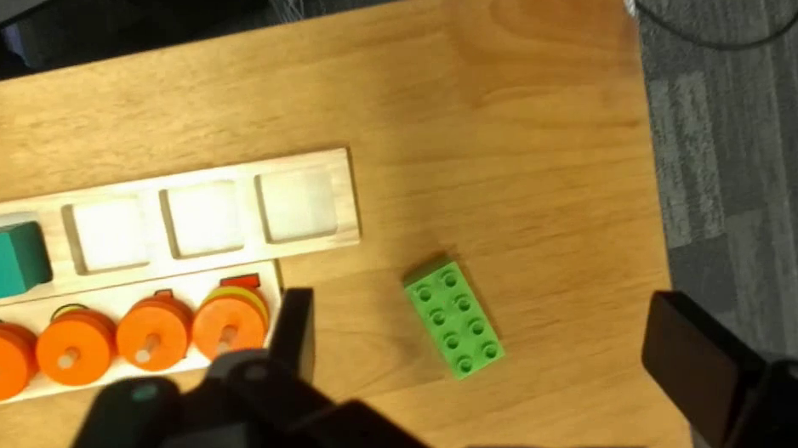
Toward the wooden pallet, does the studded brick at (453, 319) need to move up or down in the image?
up
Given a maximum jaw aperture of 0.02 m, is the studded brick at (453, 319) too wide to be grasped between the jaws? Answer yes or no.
yes
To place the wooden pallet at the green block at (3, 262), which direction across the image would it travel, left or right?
left
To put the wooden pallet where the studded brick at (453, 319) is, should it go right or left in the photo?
right
